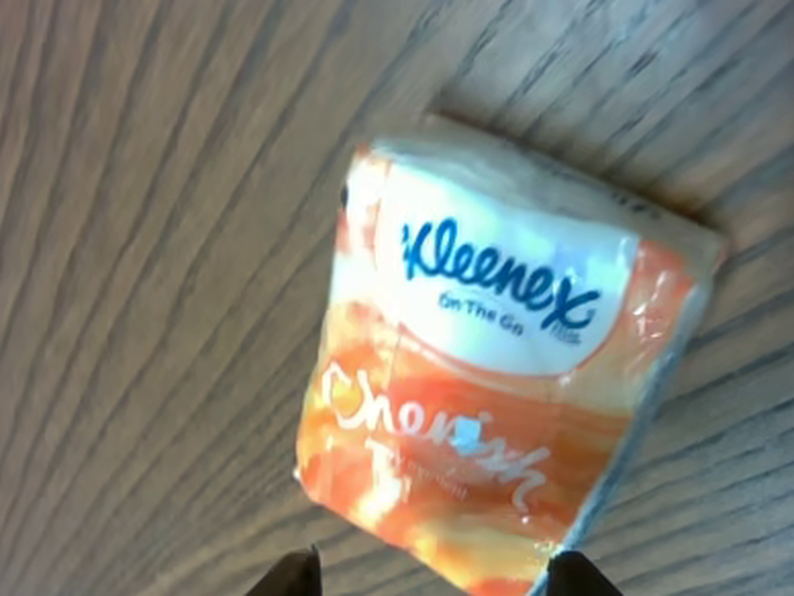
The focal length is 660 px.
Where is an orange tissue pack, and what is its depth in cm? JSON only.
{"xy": [497, 372], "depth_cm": 9.8}
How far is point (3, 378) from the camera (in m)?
0.21
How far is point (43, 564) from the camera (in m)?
0.26
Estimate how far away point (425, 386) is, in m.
0.10
